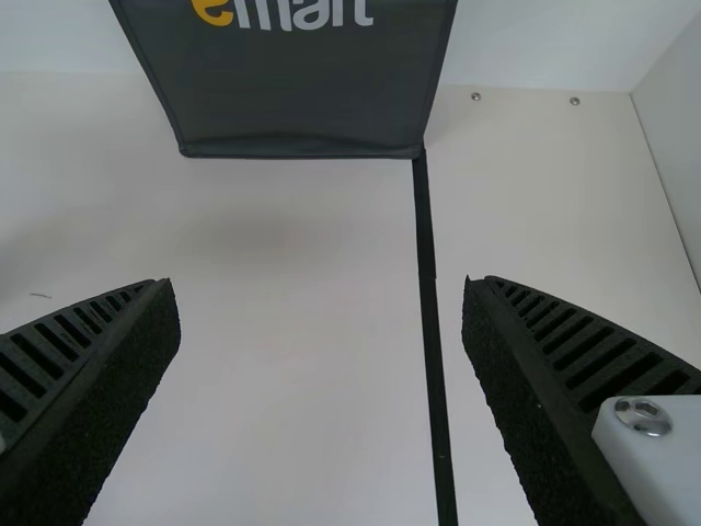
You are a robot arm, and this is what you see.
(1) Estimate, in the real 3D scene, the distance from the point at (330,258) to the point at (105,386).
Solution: ~0.400m
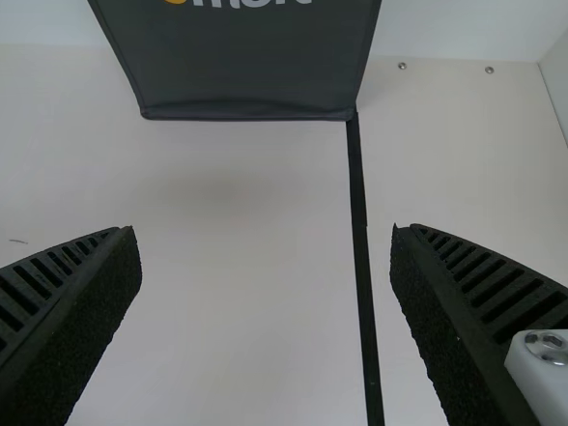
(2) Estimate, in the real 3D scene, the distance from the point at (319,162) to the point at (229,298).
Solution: ~0.212m
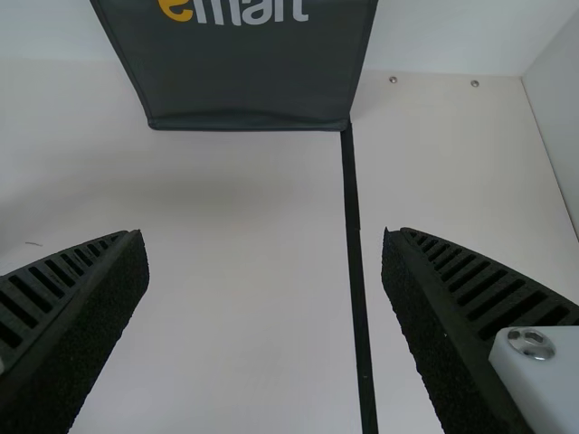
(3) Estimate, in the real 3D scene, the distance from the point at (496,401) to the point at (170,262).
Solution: ~0.426m
